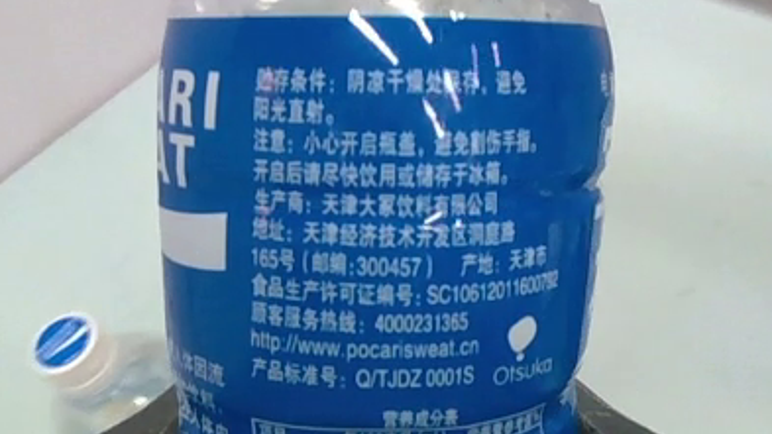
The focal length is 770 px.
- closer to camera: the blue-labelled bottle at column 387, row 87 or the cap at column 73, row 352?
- the blue-labelled bottle
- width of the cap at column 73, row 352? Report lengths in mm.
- about 28 millimetres
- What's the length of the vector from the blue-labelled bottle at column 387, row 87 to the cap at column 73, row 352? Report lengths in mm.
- about 273 millimetres
